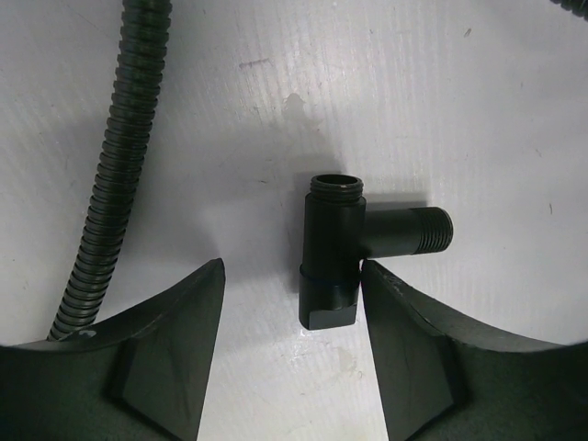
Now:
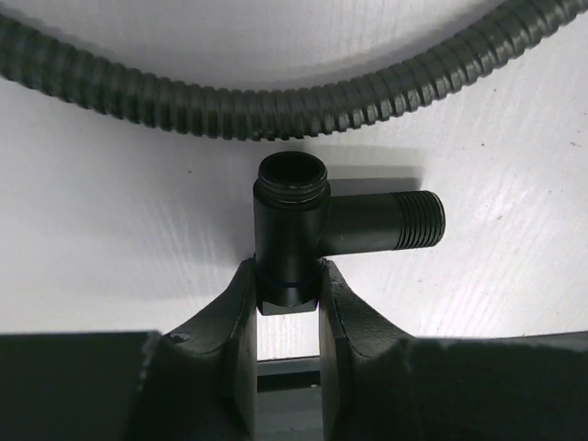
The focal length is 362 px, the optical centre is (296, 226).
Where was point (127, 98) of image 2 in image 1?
moved
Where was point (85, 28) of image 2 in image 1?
out of view
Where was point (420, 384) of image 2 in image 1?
on the gripper
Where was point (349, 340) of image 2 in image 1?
on the gripper
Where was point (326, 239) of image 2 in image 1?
moved
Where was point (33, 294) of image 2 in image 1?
out of view
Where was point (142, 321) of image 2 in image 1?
out of view
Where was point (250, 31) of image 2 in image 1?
out of view
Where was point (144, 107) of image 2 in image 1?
moved
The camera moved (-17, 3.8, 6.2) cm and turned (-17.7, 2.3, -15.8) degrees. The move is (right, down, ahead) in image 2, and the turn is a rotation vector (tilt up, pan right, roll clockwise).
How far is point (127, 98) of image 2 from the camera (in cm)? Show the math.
Match in image 1: it moved, so can't triangulate
Depth: about 8.5 cm
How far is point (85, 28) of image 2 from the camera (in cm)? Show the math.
Match in image 1: out of view, so can't triangulate
Depth: about 8.2 cm
